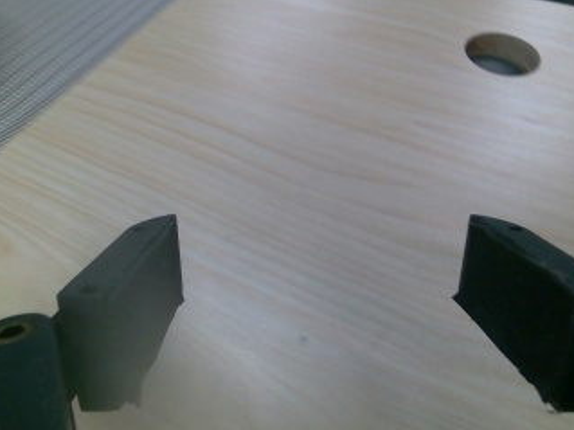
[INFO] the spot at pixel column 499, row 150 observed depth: 217 mm
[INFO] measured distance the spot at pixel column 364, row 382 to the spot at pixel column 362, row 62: 202 mm
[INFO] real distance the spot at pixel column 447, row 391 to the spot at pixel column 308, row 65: 206 mm
